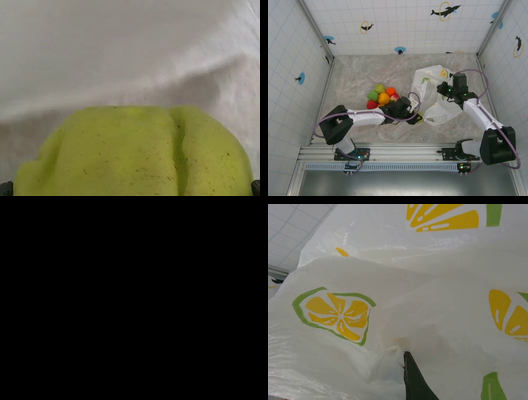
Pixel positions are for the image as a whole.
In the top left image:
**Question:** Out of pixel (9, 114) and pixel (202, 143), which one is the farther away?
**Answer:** pixel (9, 114)

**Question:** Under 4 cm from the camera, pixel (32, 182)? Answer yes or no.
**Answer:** No.

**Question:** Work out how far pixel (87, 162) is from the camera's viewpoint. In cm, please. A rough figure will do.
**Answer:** 8

